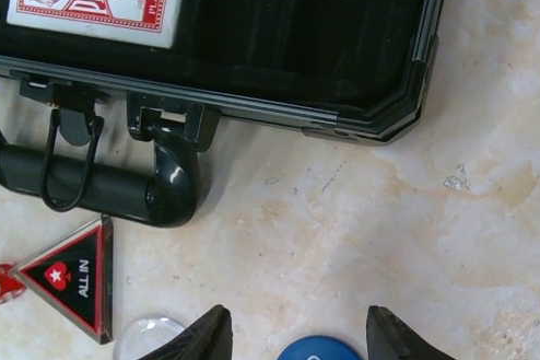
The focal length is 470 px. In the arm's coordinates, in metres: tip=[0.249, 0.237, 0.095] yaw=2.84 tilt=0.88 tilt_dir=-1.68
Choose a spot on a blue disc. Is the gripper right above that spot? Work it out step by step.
Blue disc: pixel (318, 357)
Spot straight below the gripper: (342, 291)
Offset right in the image: about -0.012 m
Offset up in the image: about -0.033 m
Image right, in the arm's axes = (cos(yaw), sin(yaw)) = (cos(2.84), sin(2.84)) = (-0.955, 0.297)
Image up, in the arm's axes = (-sin(yaw), cos(yaw)) = (-0.297, -0.955)
Move = offset right * image right + offset up * image up = -0.012 * (-0.955, 0.297) + (-0.033) * (-0.297, -0.955) = (0.021, 0.028) m
New position = tip + move = (0.249, 0.237) + (0.021, 0.028) = (0.270, 0.265) m
Length of the move = sqrt(0.021^2 + 0.028^2) = 0.035 m
Lined up (within 0.02 m)? 0.035 >= 0.02, so no
